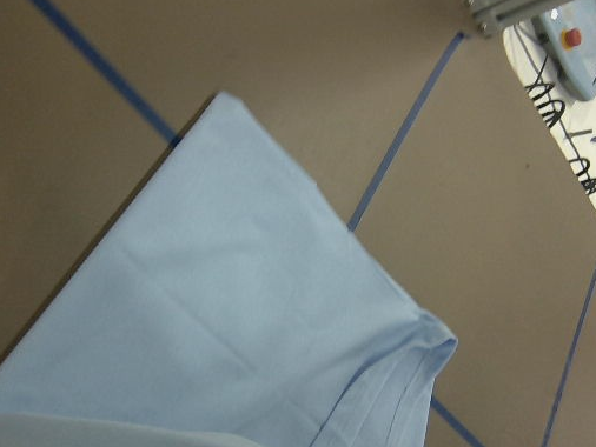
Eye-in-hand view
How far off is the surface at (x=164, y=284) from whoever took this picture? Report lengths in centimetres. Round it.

38

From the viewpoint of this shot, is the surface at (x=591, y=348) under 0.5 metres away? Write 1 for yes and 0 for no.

0

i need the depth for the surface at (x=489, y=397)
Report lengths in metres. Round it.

0.60

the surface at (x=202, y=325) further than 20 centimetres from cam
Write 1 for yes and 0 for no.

1

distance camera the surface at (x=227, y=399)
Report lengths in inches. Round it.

16

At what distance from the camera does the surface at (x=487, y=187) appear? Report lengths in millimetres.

634

